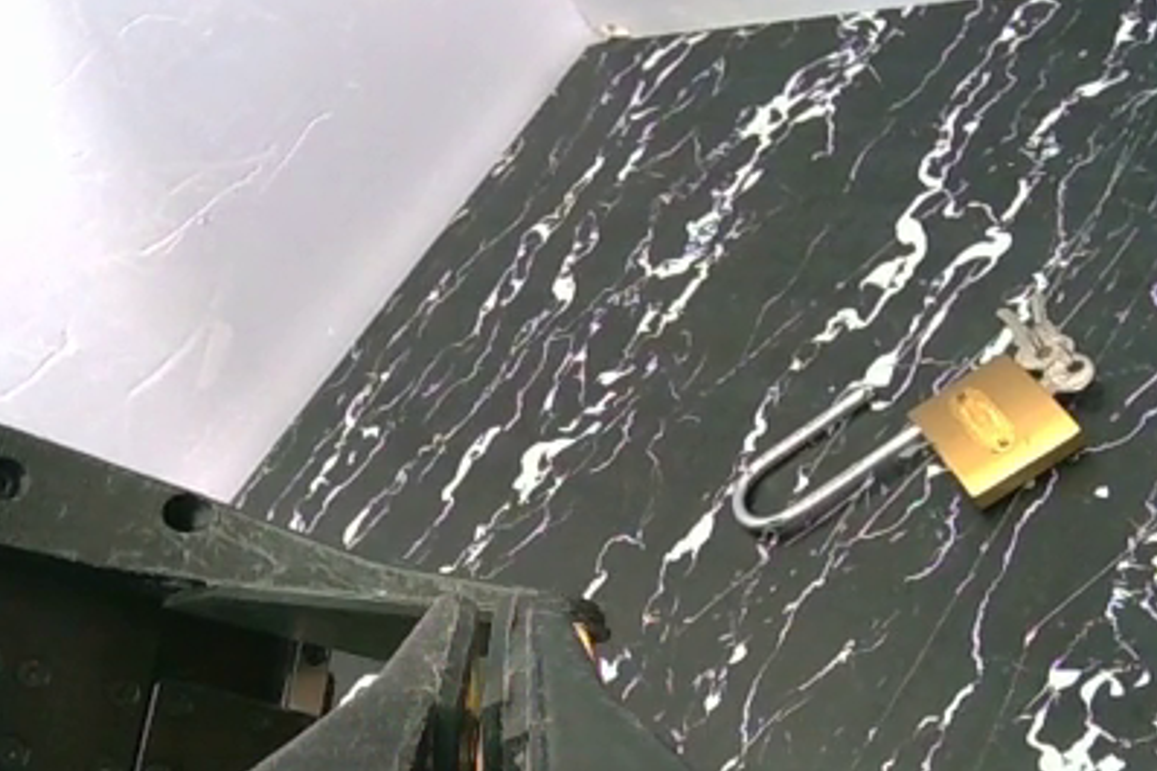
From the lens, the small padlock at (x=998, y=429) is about 16.8 in away.
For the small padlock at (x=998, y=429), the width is 1.8 in.
